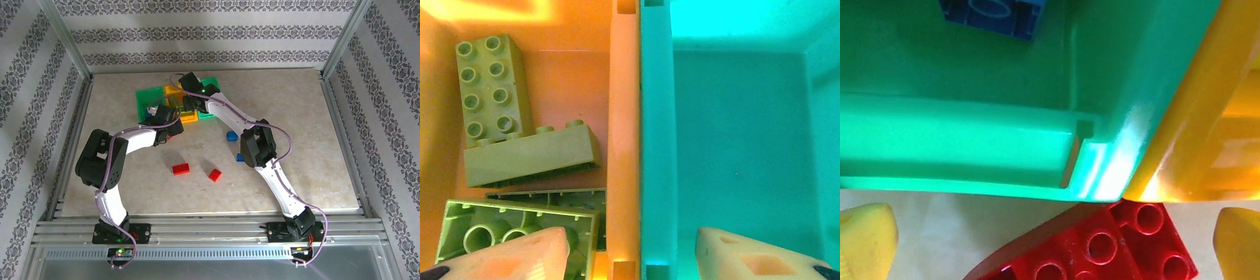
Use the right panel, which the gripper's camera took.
Relative to the gripper, the orange bin at column 1236, row 20 is on the right.
The Euclidean distance from the gripper fingertips to the red brick at column 1085, row 266 is 0.015 meters.
